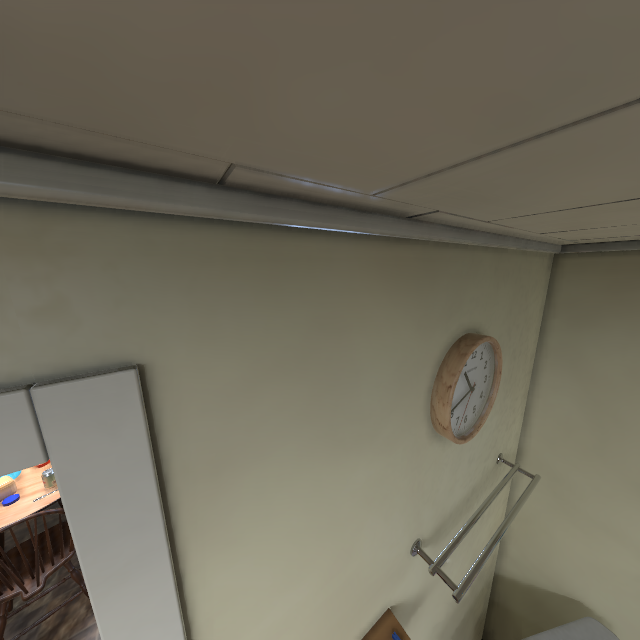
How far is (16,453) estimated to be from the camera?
193 mm

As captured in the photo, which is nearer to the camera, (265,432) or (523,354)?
(265,432)

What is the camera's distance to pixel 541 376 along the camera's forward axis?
1.025 metres

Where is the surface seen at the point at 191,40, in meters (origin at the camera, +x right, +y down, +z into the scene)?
(-0.049, -0.107, 0.091)

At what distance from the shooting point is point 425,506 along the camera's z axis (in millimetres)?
672

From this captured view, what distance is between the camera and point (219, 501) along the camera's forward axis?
0.316 m

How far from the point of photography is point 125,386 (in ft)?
0.742

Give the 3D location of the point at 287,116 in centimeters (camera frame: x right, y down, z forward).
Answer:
(-1.9, -11.7, 13.6)

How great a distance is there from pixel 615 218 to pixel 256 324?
26.04 inches

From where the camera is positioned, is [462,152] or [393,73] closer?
[393,73]

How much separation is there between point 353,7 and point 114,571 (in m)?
0.462

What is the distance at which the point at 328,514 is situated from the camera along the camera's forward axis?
1.455 ft

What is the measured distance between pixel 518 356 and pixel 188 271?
3.719 ft

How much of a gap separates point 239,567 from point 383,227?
555 millimetres

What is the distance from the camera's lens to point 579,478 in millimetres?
966

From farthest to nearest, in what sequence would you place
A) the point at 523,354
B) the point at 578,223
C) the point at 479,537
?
the point at 479,537 > the point at 523,354 > the point at 578,223

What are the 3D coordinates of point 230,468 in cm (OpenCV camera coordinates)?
(-11.9, 19.8, 31.7)

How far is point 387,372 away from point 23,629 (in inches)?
115.69

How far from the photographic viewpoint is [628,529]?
0.873m

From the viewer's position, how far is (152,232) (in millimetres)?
229

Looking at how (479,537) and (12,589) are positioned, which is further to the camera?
(12,589)

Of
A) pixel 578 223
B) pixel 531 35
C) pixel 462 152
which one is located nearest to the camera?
pixel 531 35

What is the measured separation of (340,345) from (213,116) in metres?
0.314
